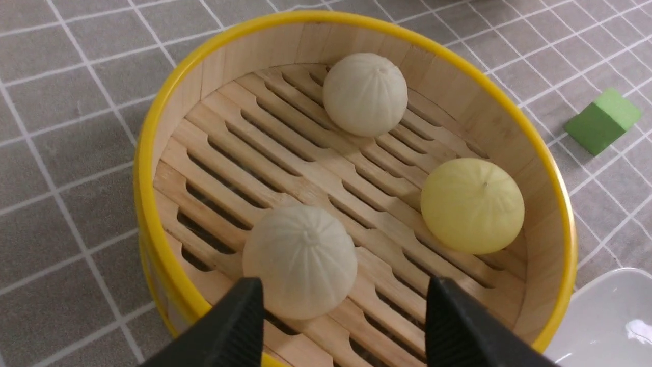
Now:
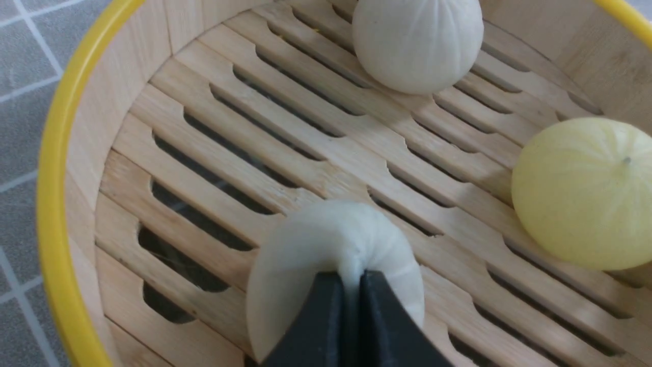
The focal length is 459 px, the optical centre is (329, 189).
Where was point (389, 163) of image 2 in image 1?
[343, 180]
